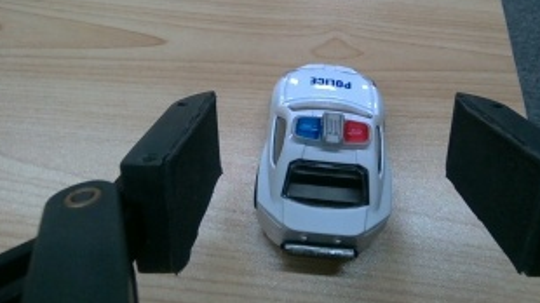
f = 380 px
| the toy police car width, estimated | 38 millimeters |
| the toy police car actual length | 65 millimeters |
